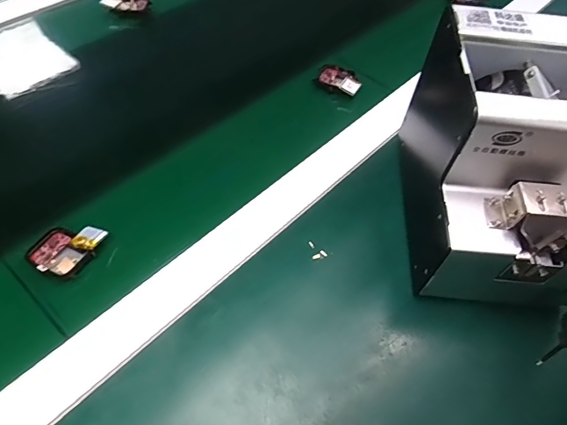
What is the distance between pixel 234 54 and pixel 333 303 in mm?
509

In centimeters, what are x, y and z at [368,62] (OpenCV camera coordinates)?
(17.2, -30.3, 86.3)

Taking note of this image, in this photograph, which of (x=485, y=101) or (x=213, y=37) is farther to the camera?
(x=213, y=37)

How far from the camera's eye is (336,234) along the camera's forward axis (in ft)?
1.220

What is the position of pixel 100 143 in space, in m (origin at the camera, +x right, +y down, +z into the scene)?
(-0.328, -0.123, 0.794)

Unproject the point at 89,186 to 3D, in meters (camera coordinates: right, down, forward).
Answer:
(-0.358, -0.048, 0.816)

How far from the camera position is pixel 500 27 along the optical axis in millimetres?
307

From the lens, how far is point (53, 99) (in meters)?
0.747

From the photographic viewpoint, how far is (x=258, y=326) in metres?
0.324

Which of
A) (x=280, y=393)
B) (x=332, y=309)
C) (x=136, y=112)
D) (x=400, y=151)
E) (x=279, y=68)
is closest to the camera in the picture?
(x=280, y=393)

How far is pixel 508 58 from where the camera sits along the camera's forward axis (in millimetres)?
314

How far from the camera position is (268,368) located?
1.002ft

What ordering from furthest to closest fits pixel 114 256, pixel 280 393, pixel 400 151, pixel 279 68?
pixel 279 68 → pixel 400 151 → pixel 114 256 → pixel 280 393

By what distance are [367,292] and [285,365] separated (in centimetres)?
9.0

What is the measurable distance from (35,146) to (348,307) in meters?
0.678

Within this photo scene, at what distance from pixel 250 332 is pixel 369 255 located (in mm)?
120

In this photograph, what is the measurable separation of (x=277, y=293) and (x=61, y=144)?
616 mm

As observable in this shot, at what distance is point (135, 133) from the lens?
0.792 metres

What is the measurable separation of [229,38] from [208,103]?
0.116m

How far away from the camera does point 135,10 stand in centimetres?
56.6

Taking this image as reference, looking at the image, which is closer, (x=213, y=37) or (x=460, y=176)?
(x=460, y=176)

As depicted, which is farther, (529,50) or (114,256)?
(114,256)

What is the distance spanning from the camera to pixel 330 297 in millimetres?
341
